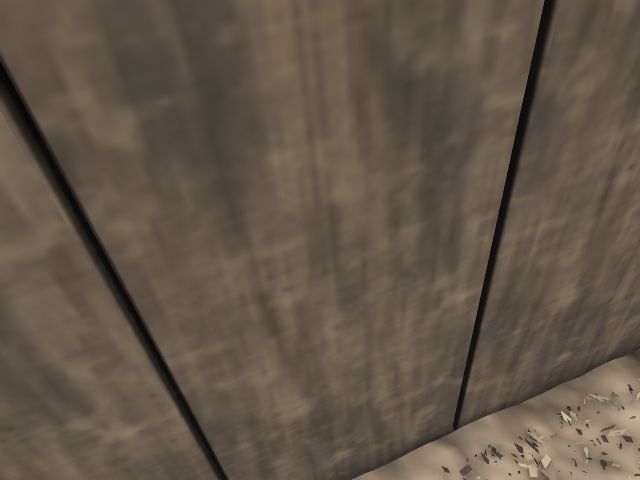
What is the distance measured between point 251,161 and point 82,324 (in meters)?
0.09

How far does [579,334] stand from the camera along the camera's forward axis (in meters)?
0.38

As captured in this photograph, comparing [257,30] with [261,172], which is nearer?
[257,30]

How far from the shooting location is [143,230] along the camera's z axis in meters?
0.17

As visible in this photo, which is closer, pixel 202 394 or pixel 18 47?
pixel 18 47

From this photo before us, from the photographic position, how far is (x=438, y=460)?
0.39 meters

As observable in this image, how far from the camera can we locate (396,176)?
0.670 ft

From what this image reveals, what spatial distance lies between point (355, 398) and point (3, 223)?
8.81 inches

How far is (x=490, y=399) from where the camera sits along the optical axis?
15.58 inches

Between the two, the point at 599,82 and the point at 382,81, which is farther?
the point at 599,82

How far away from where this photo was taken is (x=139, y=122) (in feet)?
0.49

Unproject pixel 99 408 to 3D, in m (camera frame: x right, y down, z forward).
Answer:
(-0.098, 0.075, 0.222)

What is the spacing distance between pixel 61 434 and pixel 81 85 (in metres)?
0.16

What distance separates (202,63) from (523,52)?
12.0cm

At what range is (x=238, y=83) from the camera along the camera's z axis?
0.15 m

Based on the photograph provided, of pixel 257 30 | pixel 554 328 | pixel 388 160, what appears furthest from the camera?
pixel 554 328

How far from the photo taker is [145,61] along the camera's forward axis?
0.14 metres

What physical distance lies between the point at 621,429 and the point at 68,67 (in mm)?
450

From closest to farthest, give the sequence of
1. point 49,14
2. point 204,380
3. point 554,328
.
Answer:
point 49,14 < point 204,380 < point 554,328

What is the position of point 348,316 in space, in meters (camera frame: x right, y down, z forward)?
(0.014, 0.039, 0.253)

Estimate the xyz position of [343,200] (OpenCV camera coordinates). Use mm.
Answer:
(9, -16, 202)

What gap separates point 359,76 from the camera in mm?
169

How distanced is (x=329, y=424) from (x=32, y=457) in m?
0.17
